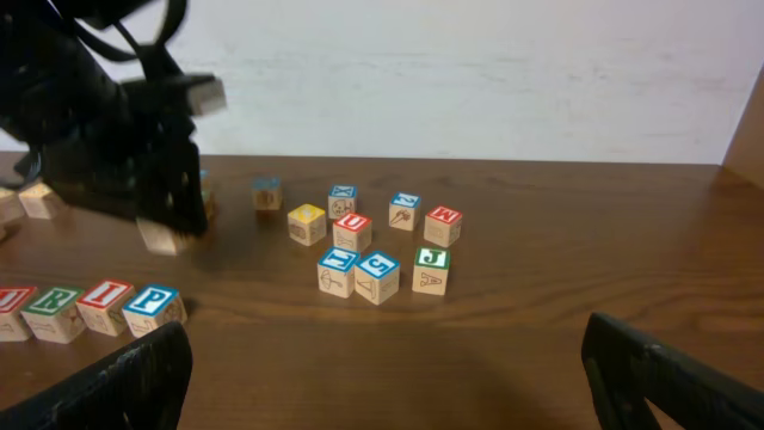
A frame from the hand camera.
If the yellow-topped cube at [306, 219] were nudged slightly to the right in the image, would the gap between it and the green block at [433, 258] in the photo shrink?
Yes.

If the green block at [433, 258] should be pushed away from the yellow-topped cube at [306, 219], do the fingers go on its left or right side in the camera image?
Left.

